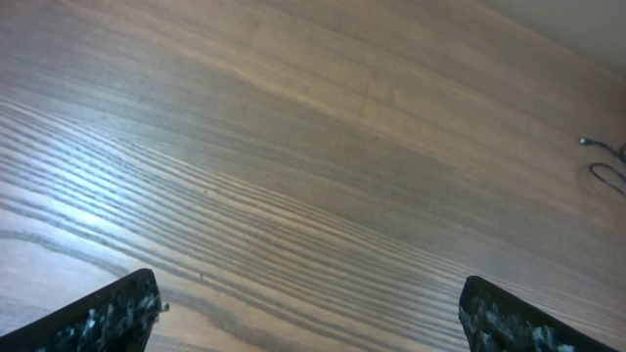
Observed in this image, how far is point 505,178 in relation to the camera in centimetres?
43.7

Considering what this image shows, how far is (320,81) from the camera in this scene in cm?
40.4

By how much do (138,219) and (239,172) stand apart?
0.329 ft

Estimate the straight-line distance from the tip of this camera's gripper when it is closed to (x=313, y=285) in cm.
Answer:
22.1

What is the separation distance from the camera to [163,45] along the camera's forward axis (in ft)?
1.166

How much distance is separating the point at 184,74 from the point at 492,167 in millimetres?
413

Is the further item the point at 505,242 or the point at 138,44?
the point at 505,242

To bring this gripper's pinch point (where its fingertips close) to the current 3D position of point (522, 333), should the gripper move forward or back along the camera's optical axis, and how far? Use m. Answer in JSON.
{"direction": "back", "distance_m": 0.027}

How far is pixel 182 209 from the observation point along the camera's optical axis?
0.967 ft

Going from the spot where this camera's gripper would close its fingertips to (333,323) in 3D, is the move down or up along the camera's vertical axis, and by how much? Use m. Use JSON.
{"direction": "down", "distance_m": 0.104}

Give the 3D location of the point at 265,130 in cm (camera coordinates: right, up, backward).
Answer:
(-5.4, 5.1, -35.3)

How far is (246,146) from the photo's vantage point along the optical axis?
339 mm

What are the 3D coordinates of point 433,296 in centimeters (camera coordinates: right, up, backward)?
(12.8, -12.8, -33.7)

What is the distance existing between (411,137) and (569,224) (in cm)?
26.3

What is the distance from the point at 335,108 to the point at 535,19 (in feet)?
1.663

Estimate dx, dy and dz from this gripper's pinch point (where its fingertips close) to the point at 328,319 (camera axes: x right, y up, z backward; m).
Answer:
(0.014, -0.100, -0.202)

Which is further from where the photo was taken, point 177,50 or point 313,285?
point 177,50

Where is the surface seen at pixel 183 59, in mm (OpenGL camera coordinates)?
(-148, 133, -356)

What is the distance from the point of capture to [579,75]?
1.974 ft

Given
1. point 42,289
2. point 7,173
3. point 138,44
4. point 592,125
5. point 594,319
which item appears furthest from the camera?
point 592,125

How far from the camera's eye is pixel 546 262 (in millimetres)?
402

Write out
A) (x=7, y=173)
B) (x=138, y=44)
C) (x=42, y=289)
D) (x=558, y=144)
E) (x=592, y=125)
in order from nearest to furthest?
(x=42, y=289) < (x=7, y=173) < (x=138, y=44) < (x=558, y=144) < (x=592, y=125)

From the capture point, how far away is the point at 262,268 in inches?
11.69

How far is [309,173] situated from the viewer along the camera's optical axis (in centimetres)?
34.8

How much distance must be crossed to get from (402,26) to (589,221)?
400 mm

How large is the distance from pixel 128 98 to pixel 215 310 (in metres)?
0.226
